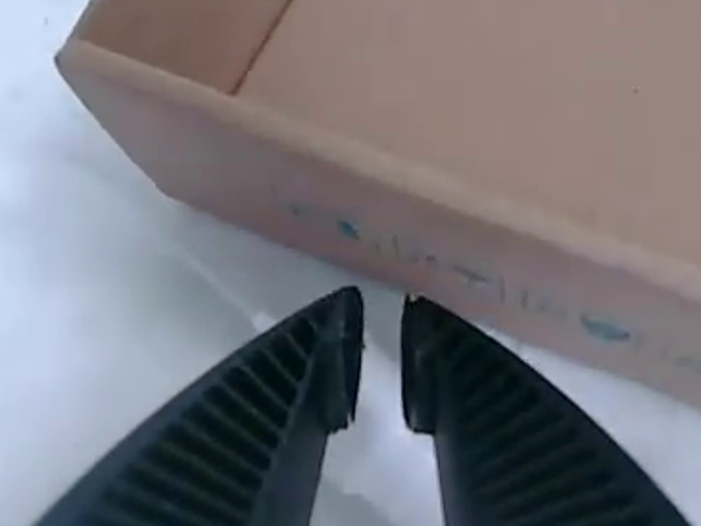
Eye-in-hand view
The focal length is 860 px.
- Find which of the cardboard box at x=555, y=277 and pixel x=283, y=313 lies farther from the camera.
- pixel x=283, y=313
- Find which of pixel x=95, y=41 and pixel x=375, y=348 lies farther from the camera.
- pixel x=375, y=348
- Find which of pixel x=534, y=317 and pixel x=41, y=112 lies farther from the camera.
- pixel x=41, y=112
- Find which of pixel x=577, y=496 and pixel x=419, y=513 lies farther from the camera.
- pixel x=419, y=513
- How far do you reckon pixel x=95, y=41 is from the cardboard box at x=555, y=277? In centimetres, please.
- 8.4 cm
